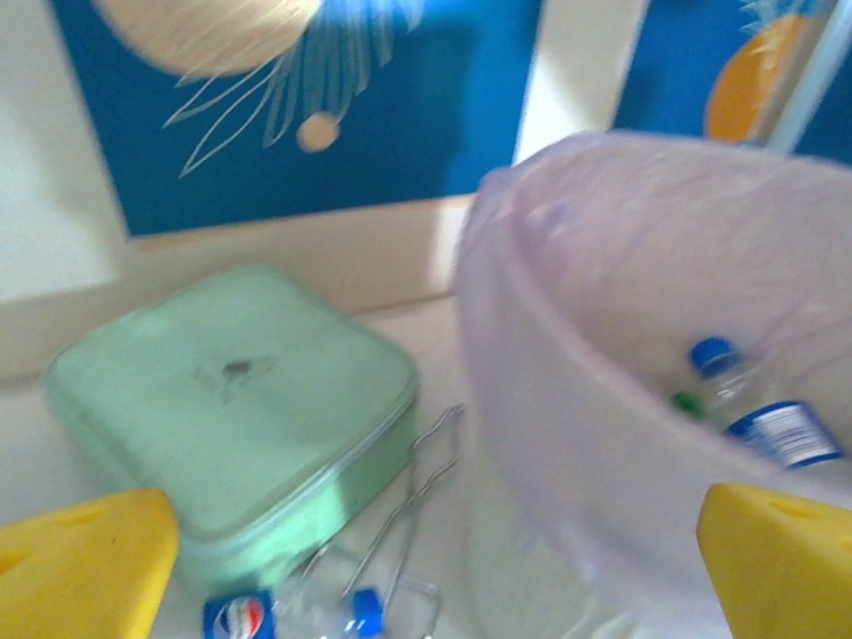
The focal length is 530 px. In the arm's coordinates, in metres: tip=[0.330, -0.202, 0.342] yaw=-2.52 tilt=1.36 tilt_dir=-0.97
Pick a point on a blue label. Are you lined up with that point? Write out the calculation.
Blue label: pixel (786, 431)
Spot straight below the gripper: below the image
Offset right in the image ≈ 0.219 m
Offset up in the image ≈ 0.147 m
Image right, in the arm's axes = (cos(yaw), sin(yaw)) = (cos(-2.52), sin(-2.52)) = (-0.813, -0.582)
Image up, in the arm's axes = (-sin(yaw), cos(yaw)) = (0.582, -0.813)
Move = offset right × image right + offset up × image up = 0.219 × (-0.813, -0.582) + 0.147 × (0.582, -0.813) = (-0.092, -0.247) m
Target = tip + move = (0.330, -0.202) + (-0.092, -0.247) = (0.238, -0.449) m
Distance to move = √((-0.092)² + (-0.247)²) = 0.264 m
Lined up (within 0.02 m)? 0.264 ≥ 0.02, so no
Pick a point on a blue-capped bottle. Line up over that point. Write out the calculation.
Blue-capped bottle: pixel (750, 406)
Spot straight below the gripper: below the image
Offset right in the image ≈ 0.224 m
Offset up in the image ≈ 0.184 m
Image right, in the arm's axes = (cos(yaw), sin(yaw)) = (cos(-2.52), sin(-2.52)) = (-0.813, -0.582)
Image up, in the arm's axes = (-sin(yaw), cos(yaw)) = (0.582, -0.813)
Move = offset right × image right + offset up × image up = 0.224 × (-0.813, -0.582) + 0.184 × (0.582, -0.813) = (-0.075, -0.280) m
Target = tip + move = (0.330, -0.202) + (-0.075, -0.280) = (0.255, -0.482) m
Distance to move = √((-0.075)² + (-0.280)²) = 0.290 m
Lined up already (within 0.02 m)? 0.290 ≥ 0.02, so no
